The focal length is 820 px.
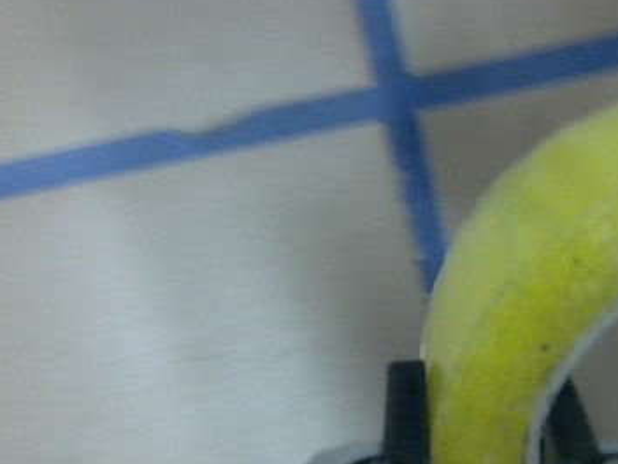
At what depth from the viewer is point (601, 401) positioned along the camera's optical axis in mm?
240

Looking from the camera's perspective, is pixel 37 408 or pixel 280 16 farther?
pixel 37 408

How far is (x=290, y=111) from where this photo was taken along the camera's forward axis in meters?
0.226

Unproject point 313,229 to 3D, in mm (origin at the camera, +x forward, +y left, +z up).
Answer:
(236, -1, 1)

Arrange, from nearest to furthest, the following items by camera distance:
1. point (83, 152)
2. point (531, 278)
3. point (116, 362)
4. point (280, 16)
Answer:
point (531, 278) < point (280, 16) < point (83, 152) < point (116, 362)

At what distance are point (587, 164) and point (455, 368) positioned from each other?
0.041m

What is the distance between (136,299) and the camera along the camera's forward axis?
0.251 m

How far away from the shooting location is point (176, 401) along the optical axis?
10.25 inches

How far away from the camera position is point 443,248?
0.232m

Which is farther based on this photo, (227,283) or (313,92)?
(227,283)

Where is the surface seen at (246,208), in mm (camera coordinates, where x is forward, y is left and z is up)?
(237, 17, 7)

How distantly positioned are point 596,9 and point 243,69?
0.311ft

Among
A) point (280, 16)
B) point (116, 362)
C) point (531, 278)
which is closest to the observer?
point (531, 278)

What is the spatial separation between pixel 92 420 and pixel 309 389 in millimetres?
69

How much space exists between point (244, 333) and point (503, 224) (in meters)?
0.124

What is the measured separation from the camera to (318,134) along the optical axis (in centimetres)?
22.7

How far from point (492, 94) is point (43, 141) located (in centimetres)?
12.5

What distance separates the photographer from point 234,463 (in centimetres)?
26.4

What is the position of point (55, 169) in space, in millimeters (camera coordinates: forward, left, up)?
(241, 70, 18)

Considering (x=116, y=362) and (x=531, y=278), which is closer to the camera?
(x=531, y=278)

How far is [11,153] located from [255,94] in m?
0.071

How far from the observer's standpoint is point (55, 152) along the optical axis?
240mm

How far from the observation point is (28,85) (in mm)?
235
